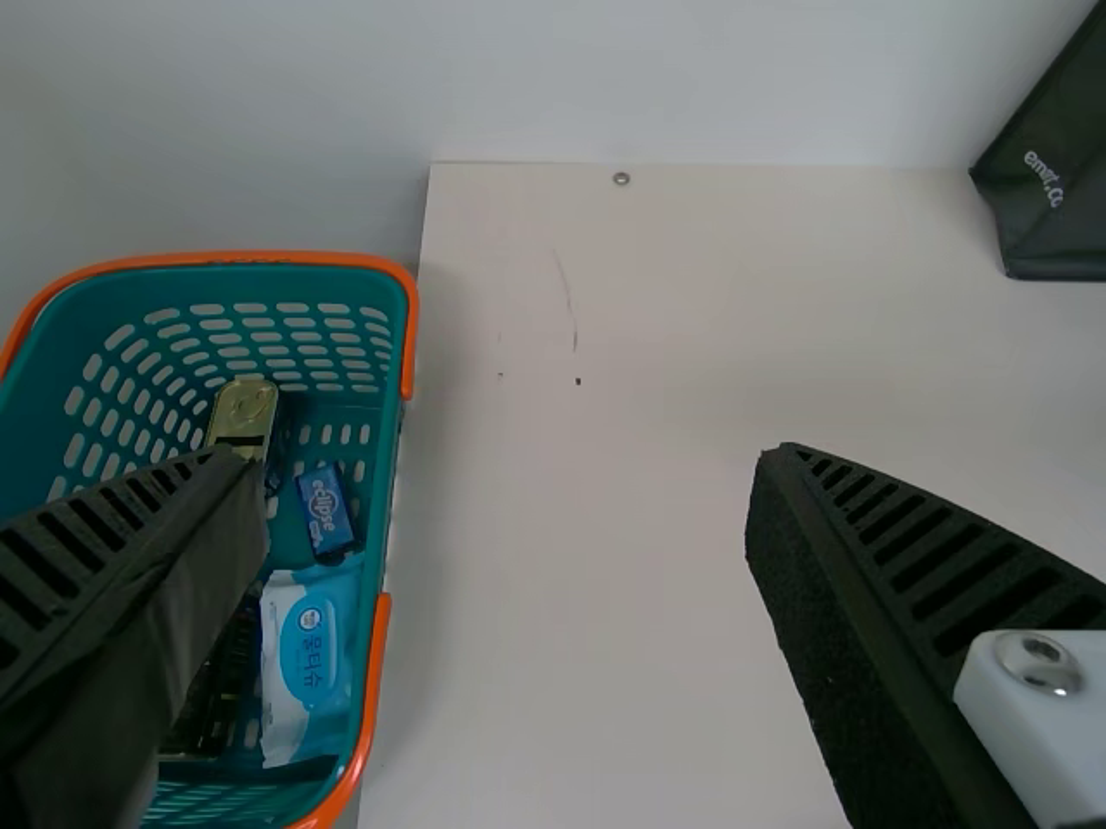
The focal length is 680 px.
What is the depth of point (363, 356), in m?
0.580
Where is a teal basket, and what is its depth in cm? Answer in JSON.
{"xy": [116, 372], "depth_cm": 51.4}
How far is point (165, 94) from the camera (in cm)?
52.5
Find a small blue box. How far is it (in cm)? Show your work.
Position in the image: (320, 484)
Edges: (315, 471), (337, 559)
Span in the image = √((337 - 315)² + (559 - 471)²) = 91 px
Physical span ≈ 8.1 cm
Depth = focal length · physical span / span in the image = 680 · 8.1 / 91 = 60.5 cm
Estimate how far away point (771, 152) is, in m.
0.586
